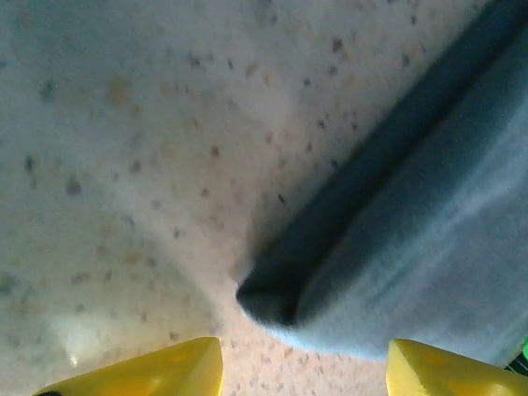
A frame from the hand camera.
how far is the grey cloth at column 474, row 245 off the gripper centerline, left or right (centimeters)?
right by 5.7

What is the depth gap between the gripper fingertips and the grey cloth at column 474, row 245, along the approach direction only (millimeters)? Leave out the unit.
39

